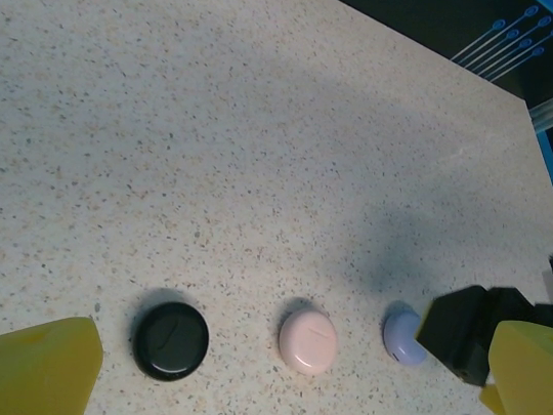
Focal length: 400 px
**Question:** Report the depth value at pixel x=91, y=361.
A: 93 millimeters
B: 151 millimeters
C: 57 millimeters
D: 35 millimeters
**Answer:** A: 93 millimeters

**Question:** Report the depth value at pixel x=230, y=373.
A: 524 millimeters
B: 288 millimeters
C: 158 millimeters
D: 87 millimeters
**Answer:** B: 288 millimeters

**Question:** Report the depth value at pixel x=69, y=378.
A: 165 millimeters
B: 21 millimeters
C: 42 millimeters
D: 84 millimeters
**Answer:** D: 84 millimeters

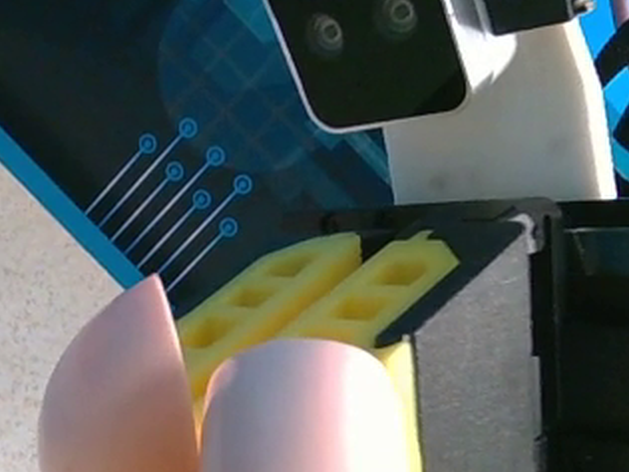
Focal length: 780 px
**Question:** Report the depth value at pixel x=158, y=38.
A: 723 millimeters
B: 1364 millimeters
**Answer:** A: 723 millimeters

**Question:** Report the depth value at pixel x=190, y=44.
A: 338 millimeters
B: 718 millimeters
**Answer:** B: 718 millimeters

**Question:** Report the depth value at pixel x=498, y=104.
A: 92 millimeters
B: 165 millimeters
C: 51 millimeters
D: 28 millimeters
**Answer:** B: 165 millimeters

